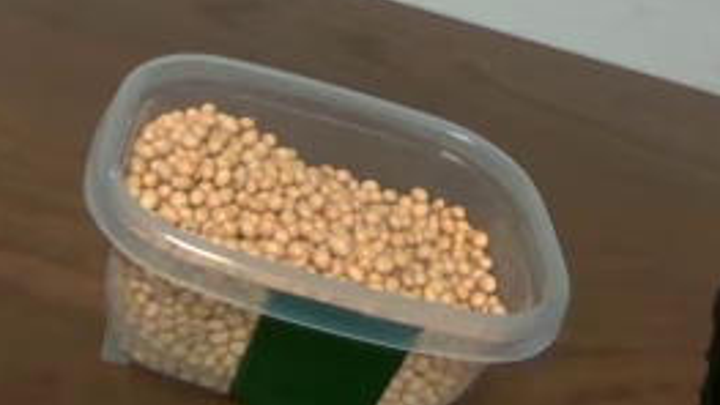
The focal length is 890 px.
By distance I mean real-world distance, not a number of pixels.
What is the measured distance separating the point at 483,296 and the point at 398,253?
32 millimetres

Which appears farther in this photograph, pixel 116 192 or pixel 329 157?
pixel 329 157

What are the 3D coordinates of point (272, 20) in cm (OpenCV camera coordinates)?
(-5.4, -11.2, 53.9)

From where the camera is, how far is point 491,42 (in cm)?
62.6

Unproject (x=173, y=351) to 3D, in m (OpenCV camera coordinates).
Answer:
(-0.061, 0.048, 0.292)

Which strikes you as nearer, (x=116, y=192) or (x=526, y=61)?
(x=116, y=192)

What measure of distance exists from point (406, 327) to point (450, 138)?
11.2 cm

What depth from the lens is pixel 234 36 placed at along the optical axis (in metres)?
0.506

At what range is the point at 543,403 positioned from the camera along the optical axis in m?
0.360

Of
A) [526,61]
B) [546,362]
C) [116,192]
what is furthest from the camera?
[526,61]

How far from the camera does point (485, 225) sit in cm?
34.6

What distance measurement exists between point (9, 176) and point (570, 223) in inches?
10.88

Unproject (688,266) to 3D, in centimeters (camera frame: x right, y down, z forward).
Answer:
(16.1, 3.0, 47.5)

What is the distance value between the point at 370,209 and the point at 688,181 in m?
0.286

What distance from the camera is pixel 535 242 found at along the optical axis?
0.320 metres

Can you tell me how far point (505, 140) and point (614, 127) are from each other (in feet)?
0.325

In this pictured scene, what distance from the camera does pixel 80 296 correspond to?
1.038 feet

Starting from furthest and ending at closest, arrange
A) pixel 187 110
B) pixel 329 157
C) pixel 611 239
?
1. pixel 611 239
2. pixel 329 157
3. pixel 187 110

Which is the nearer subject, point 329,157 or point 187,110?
point 187,110

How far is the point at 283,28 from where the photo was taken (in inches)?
21.01

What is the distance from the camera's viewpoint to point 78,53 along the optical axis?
0.437 metres

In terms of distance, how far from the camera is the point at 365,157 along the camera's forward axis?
35.6 centimetres

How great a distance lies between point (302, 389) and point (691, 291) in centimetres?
23.8
